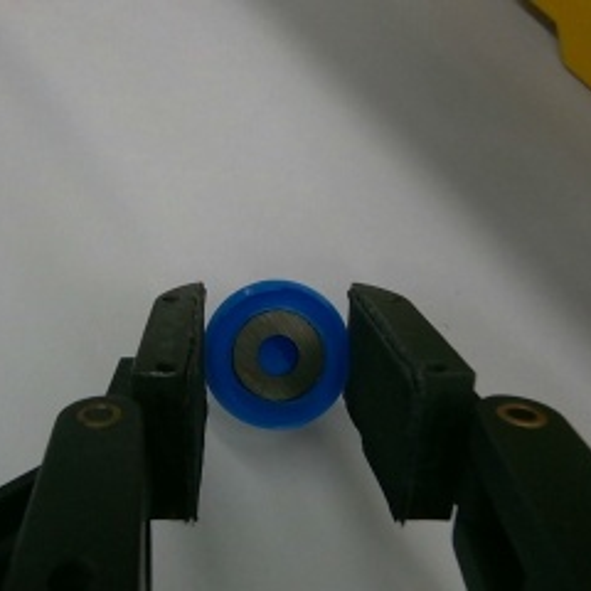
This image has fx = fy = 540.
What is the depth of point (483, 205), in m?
0.139
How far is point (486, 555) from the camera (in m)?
0.065
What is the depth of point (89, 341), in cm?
13.4
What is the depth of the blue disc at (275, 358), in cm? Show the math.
Real size ≈ 2.5 cm
Edge pixels: (275, 281), (275, 427)
Size in the image = 427 - 281 = 146 px
Depth = focal length * real size / size in the image = 540 * 2.5 / 146 = 9.2 cm
